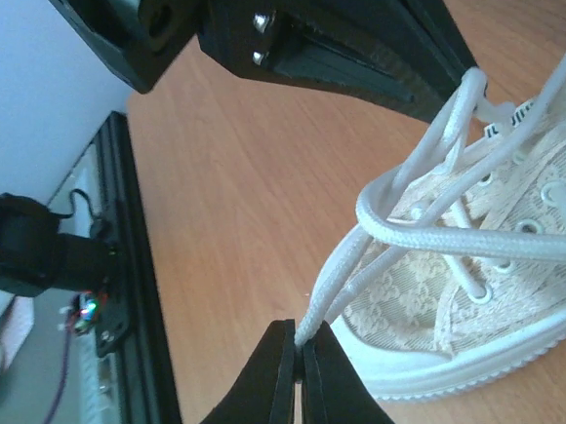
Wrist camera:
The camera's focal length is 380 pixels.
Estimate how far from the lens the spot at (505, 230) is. 14.3 cm
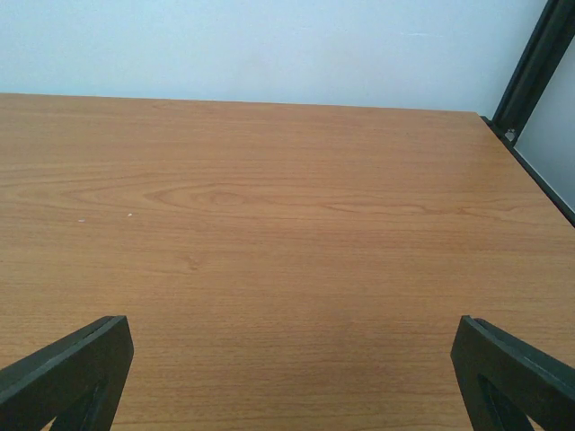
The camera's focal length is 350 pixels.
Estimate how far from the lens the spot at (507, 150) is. 38.0 cm
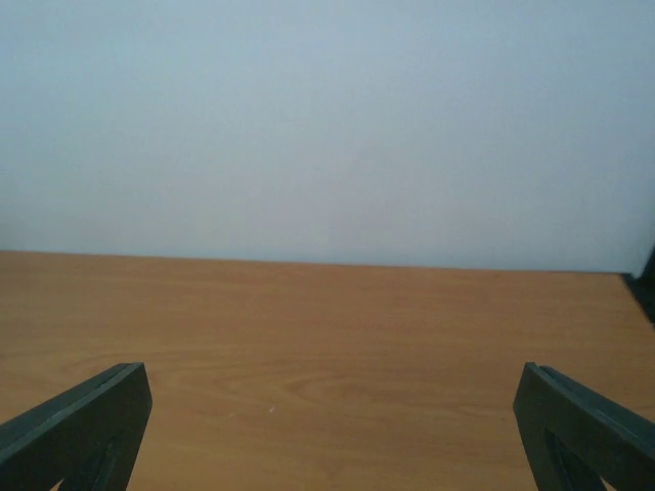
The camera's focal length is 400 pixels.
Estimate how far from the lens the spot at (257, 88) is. 42.1 cm
